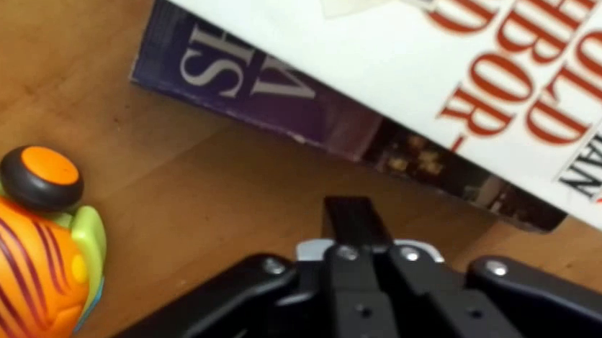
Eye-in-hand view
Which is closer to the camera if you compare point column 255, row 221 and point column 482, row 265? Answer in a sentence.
Looking at point column 255, row 221 and point column 482, row 265, the camera sits closer to point column 482, row 265.
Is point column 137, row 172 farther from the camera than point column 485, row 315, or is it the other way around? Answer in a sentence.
When point column 137, row 172 and point column 485, row 315 are compared by camera distance, the farther is point column 137, row 172.
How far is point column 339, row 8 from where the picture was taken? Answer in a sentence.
The camera is separated from point column 339, row 8 by 14.9 cm.
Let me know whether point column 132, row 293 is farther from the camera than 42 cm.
No.
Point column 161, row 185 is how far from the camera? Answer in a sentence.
The depth of point column 161, row 185 is 20.4 cm.
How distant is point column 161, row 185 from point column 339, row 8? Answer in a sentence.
The distance of point column 339, row 8 from point column 161, row 185 is about 10.0 cm.
